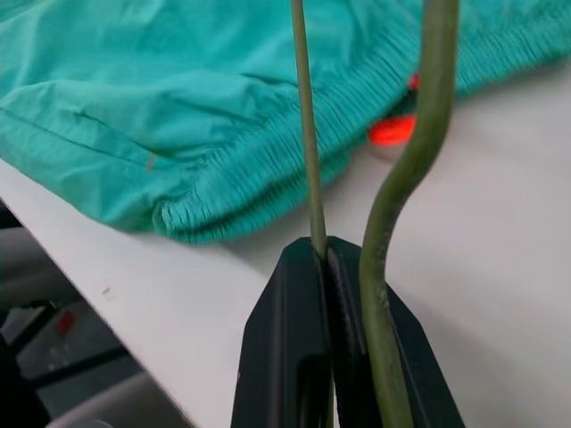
how far between the spot at pixel 205,123 and the spot at pixel 19,76
[millimeters] ~158 mm
Estimate depth: the spot at pixel 15,211. [millimeters] ~189 mm
If you measured straight from the spot at pixel 277,157 to the spot at pixel 46,184 with a ruler, what would you get, in millimeters? ~136 mm
Where along the depth axis is the spot at pixel 205,123, counting from the camera, in millimeters? ~145 mm
Please tell me the depth of the spot at pixel 81,174 as seen from the camera. [millimeters] ~171 mm
If I'm looking through this camera, how far away is the spot at pixel 46,184, in millimeters? ~187 mm
For my depth test, please say which of the spot at pixel 114,307 and the spot at pixel 277,157 is the farther object. The spot at pixel 114,307
please estimate depth for the spot at pixel 19,76
[millimeters] ~216 mm
